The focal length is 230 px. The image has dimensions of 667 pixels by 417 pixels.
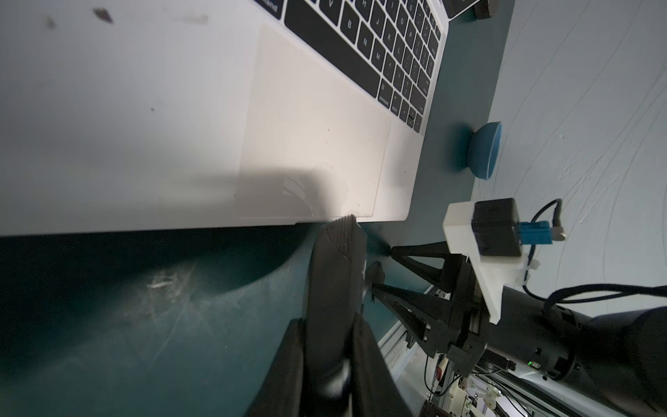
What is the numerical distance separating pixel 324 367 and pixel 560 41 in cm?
85.5

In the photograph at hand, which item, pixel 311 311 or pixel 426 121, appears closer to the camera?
pixel 311 311

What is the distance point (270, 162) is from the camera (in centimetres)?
12.3

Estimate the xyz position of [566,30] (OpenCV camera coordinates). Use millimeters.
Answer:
(568, -387, 558)

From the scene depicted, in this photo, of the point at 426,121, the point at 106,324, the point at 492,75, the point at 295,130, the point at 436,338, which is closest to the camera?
the point at 106,324

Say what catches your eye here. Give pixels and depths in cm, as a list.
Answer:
- black mouse [331,281]: 8.6 cm

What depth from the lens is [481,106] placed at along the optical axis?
51.9 cm

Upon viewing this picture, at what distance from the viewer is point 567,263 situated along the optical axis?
0.587 metres

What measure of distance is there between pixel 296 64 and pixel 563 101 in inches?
29.86

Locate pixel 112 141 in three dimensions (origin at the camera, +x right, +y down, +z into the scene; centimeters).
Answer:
(-7.1, -1.8, 7.6)

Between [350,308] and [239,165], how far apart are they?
7.7 centimetres

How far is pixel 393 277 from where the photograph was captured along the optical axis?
1.017 ft

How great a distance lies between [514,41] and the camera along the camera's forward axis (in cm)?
61.8

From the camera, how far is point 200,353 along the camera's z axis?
121mm

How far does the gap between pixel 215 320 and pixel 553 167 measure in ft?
2.610

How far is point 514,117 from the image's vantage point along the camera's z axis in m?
0.631

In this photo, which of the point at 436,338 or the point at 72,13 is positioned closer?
the point at 72,13

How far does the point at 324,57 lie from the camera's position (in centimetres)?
13.6
